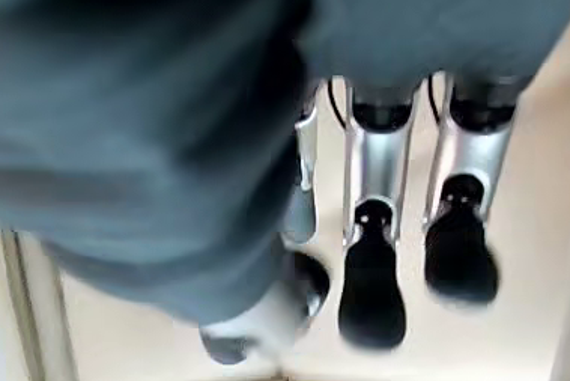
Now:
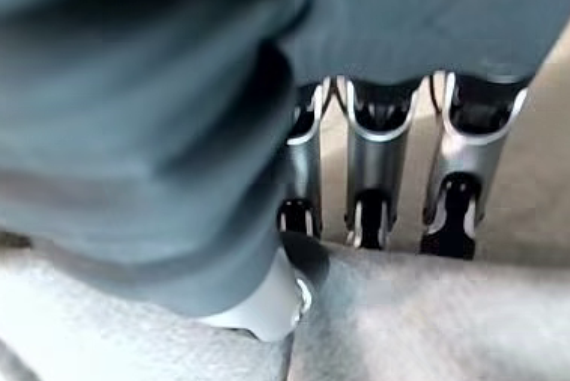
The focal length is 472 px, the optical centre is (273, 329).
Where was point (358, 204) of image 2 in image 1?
moved
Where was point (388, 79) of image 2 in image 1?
on the gripper
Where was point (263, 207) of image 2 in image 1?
on the gripper
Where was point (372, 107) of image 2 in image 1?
on the gripper
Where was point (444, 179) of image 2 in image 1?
on the gripper
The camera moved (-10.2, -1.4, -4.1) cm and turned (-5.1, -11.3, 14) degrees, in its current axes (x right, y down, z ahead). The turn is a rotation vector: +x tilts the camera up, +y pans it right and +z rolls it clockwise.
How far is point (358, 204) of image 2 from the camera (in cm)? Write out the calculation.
Match in image 1: it moved, so can't triangulate
Depth ≈ 13.2 cm
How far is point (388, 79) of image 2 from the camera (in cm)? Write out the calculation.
Match in image 1: it moves with the camera, so can't triangulate
Depth ≈ 8.2 cm
